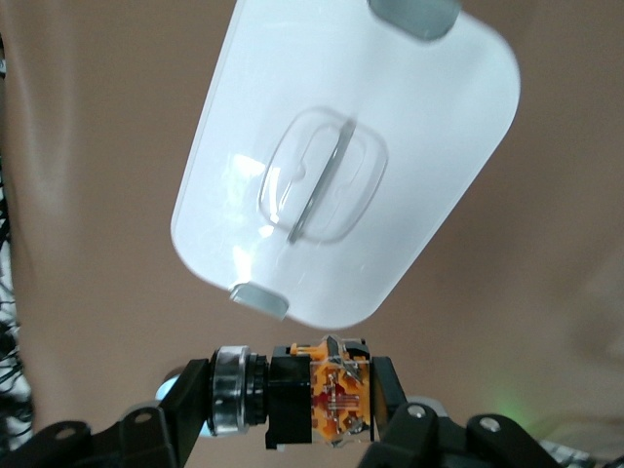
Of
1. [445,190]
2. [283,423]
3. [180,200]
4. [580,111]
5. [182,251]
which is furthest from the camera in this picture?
[580,111]

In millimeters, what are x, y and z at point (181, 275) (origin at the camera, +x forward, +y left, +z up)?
(615, 216, -65)

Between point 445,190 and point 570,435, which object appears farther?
point 570,435

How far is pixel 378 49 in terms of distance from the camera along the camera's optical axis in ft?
0.937

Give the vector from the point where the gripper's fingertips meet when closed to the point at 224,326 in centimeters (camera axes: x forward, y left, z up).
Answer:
(49.8, 14.6, -10.0)

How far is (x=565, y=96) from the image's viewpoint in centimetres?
42.8

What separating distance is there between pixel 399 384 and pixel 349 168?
23.3 centimetres

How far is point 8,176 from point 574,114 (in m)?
0.768

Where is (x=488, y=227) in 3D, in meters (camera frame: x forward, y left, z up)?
(0.518, -0.241, 0.011)

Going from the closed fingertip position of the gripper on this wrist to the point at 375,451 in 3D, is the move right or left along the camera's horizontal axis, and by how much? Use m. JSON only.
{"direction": "right", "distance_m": 0.025}

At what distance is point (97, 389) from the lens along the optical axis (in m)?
0.793

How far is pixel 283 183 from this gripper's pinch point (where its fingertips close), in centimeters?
21.5

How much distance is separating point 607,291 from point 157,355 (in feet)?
2.512

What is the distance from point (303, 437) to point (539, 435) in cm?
79.0

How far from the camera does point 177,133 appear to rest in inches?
19.50

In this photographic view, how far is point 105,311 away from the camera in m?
0.674

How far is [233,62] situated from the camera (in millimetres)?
301

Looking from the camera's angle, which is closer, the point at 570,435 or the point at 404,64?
the point at 404,64

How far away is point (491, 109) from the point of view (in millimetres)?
301

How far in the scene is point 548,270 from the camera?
21.30 inches

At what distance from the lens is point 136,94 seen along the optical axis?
0.475 metres

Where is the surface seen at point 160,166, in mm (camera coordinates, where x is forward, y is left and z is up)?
(521, 213, 96)

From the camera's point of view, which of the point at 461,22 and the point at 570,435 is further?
the point at 570,435

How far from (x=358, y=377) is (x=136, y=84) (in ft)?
1.539

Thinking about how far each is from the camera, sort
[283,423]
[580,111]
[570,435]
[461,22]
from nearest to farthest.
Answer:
[283,423] → [461,22] → [580,111] → [570,435]

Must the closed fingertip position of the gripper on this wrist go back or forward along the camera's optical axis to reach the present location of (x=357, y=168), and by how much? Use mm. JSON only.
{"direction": "forward", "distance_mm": 170}

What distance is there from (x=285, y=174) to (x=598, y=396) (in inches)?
27.57
